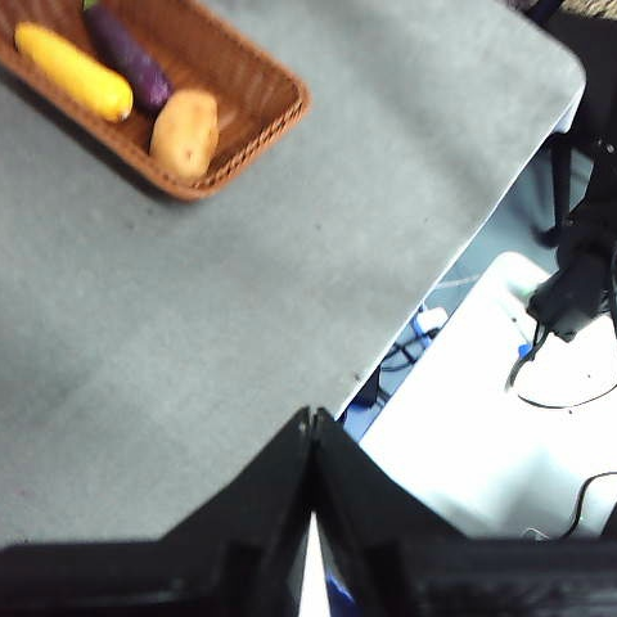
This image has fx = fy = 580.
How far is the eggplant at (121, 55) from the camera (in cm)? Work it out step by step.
Actual size ≈ 3.6 cm
Opposite edges: (110, 65), (138, 42)
Size in the image = √((138 - 110)² + (65 - 42)²) = 36 px
Depth = focal length · actual size / size in the image = 580 · 3.6 / 36 = 58.0 cm
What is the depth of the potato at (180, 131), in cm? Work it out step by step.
Actual size ≈ 5.6 cm
Opposite edges: (156, 123), (216, 143)
Size in the image = √((216 - 156)² + (143 - 123)²) = 63 px
Depth = focal length · actual size / size in the image = 580 · 5.6 / 63 = 51.6 cm
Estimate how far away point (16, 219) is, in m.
0.515
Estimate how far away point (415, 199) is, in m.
0.647
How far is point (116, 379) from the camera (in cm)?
47.5
